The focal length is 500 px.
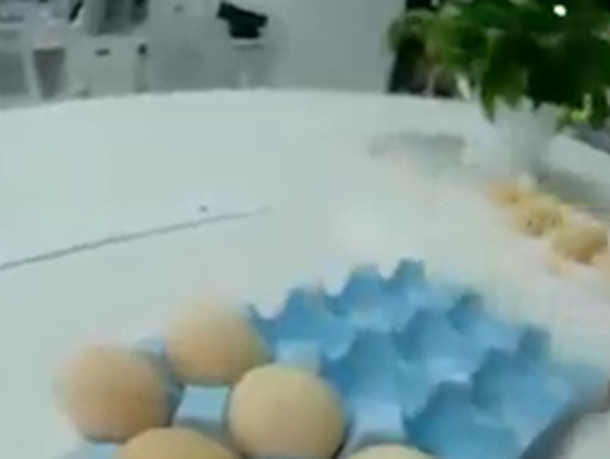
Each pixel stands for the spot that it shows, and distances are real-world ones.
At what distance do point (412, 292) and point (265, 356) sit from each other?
0.126 m

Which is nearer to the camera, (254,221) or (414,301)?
(414,301)

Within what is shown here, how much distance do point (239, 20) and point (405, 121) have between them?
2.189m

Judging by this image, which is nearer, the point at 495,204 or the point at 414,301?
the point at 414,301

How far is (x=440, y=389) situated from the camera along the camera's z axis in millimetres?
201

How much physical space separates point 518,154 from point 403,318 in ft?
1.816

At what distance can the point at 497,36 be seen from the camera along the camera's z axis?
0.609 m

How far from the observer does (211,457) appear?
0.146 meters

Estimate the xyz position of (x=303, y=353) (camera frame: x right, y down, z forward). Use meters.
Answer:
(-0.001, 0.052, 0.209)

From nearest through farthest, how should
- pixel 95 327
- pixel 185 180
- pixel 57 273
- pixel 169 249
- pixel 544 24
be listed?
pixel 95 327 → pixel 57 273 → pixel 169 249 → pixel 185 180 → pixel 544 24

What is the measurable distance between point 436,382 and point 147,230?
0.266 metres

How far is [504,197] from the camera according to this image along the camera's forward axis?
18.50 inches

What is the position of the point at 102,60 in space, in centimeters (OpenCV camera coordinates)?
(-95.9, -82.0, 215.7)

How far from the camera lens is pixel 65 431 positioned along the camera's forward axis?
196mm

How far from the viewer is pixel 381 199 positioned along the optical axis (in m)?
0.525

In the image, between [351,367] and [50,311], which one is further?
[50,311]

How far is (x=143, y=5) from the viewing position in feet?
10.834

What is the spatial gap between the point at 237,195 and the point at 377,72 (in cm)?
310.0

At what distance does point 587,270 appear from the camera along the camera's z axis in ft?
1.185

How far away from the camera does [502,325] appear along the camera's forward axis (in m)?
0.271

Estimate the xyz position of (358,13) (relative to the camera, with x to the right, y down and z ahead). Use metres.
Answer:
(0.311, -1.440, 3.102)

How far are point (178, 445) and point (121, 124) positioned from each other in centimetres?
63.5

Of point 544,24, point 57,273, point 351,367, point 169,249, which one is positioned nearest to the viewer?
point 351,367
